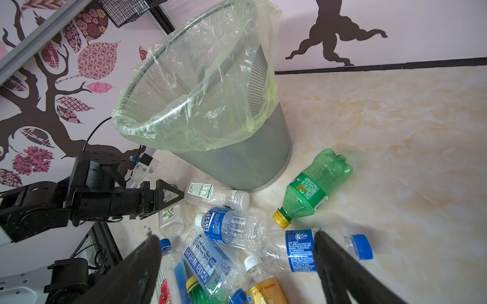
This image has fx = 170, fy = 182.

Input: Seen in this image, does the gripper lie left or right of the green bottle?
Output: left
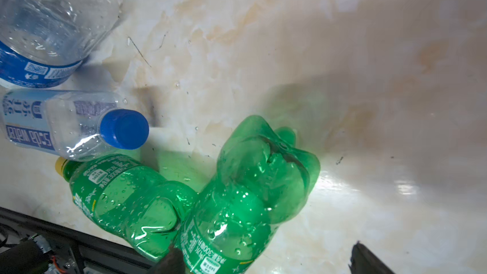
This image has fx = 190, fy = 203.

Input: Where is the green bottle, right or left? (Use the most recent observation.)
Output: left
